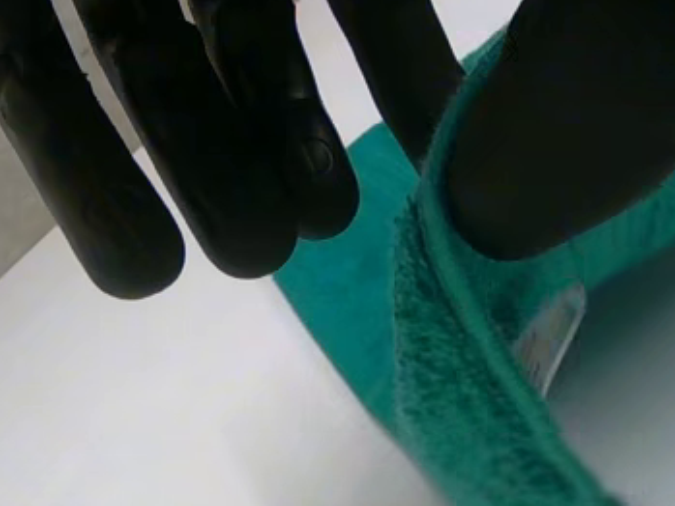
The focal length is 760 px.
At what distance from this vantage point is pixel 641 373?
0.254 meters

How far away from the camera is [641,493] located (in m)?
0.227

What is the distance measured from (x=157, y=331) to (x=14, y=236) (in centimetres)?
34.9

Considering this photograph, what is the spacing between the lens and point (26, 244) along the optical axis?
2.460ft

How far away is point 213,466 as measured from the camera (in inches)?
13.59

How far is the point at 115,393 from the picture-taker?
0.449 m

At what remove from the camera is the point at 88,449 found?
42.4 centimetres

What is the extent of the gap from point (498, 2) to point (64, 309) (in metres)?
0.396

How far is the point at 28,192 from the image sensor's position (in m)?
0.739

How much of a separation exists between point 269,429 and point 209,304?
0.431 ft

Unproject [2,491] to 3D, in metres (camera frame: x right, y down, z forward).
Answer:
(-0.203, 0.145, 0.452)

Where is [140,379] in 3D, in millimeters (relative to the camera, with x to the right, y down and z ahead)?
(-115, 74, 440)

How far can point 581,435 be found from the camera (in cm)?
25.0
